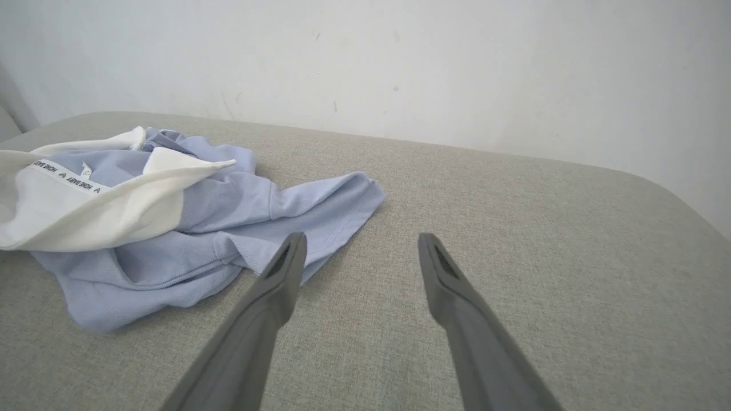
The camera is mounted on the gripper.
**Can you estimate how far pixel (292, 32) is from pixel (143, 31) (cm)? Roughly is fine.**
34 centimetres

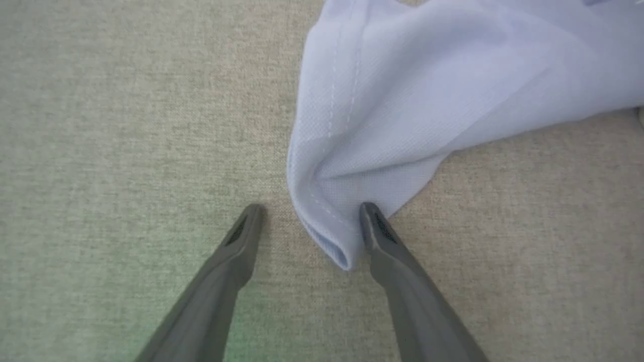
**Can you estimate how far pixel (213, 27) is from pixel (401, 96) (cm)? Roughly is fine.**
9 centimetres

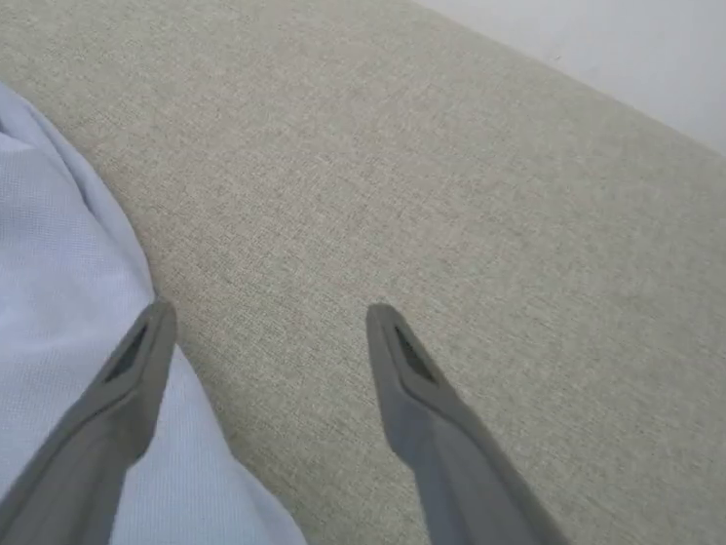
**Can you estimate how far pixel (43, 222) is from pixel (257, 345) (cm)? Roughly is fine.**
9 centimetres

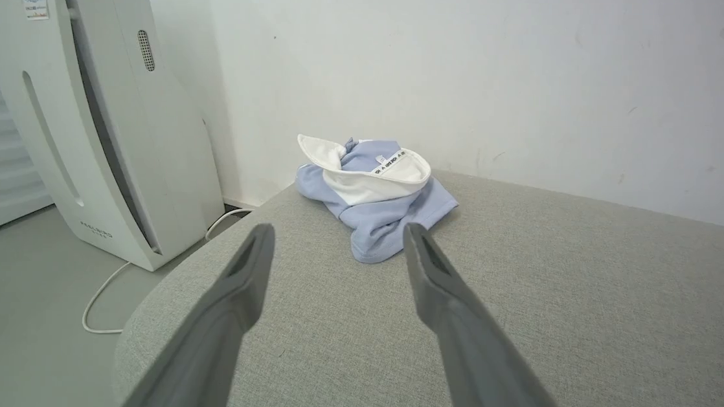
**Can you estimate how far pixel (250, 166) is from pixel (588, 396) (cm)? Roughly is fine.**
99 centimetres

